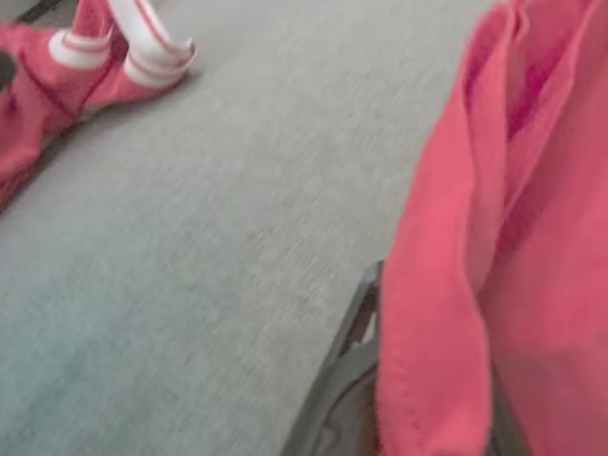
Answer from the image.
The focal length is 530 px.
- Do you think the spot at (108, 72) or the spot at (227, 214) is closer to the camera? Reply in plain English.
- The spot at (227, 214) is the nearer one.
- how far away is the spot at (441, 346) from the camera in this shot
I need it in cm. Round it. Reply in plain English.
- 7 cm from the camera.
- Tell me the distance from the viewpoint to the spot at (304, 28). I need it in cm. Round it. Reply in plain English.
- That's 34 cm.
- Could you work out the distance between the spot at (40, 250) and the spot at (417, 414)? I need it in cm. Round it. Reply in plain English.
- I get 28 cm.
